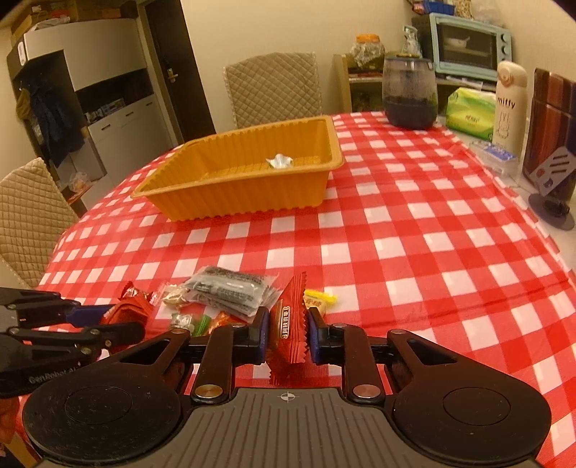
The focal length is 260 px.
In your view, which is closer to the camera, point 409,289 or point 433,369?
point 433,369

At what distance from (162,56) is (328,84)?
249.0cm

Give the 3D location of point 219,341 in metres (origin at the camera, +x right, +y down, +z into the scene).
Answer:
(-0.022, 0.030, 0.083)

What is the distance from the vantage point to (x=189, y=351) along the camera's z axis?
8.4 cm

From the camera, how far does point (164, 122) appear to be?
2.736m

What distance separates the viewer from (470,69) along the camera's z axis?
31.01 inches

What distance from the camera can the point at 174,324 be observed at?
0.686 feet

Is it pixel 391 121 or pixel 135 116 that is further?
pixel 135 116

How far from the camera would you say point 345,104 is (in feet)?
3.432

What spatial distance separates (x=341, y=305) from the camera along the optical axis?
215mm

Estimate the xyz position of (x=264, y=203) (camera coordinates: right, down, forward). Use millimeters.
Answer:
(-28, -55, 323)

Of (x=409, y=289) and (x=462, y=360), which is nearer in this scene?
(x=462, y=360)

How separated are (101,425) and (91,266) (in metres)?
0.387

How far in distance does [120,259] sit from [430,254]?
1.251 feet

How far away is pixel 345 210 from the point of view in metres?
0.310

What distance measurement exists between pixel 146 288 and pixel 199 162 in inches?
10.97

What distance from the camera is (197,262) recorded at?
0.288m
